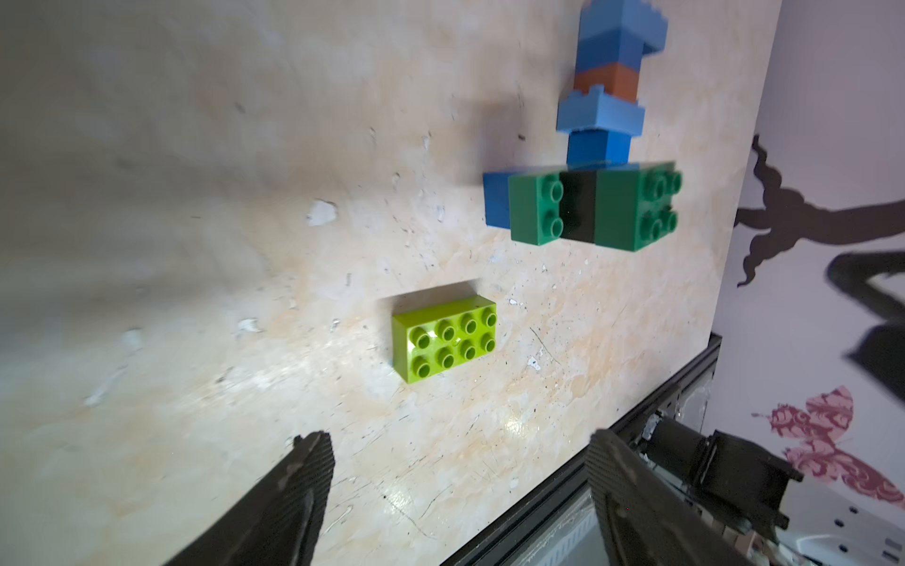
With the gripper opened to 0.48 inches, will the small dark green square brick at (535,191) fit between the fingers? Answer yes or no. No.
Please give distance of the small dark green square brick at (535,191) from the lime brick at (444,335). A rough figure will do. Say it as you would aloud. Three inches.
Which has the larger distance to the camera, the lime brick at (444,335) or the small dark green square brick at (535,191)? The lime brick.
